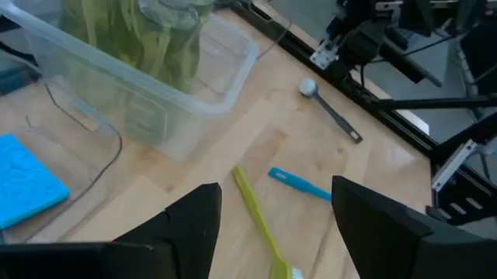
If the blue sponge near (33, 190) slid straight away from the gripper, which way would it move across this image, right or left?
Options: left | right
left

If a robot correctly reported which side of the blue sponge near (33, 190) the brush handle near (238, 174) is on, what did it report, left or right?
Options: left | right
right

